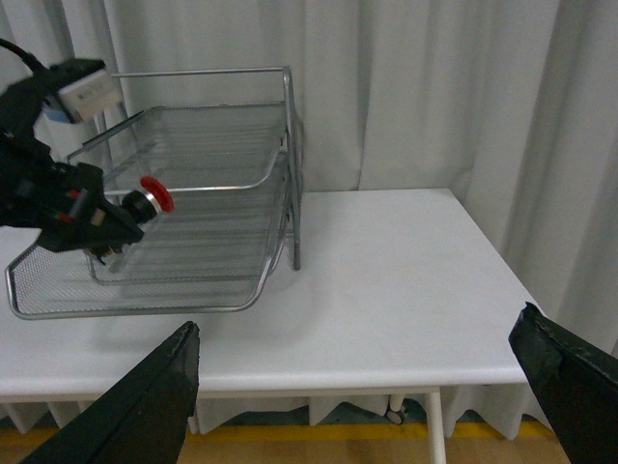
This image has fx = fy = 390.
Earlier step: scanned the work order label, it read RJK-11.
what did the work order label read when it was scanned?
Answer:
The work order label read RJK-11.
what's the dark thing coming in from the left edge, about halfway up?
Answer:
a black robotic arm with a gripper
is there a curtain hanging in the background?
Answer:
Yes, a pale curtain hangs across the back.
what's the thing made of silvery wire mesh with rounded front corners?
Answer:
It's a tiered metal mesh rack.
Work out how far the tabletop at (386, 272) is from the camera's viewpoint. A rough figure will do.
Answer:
56 centimetres.
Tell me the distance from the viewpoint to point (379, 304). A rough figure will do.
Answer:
50 centimetres.
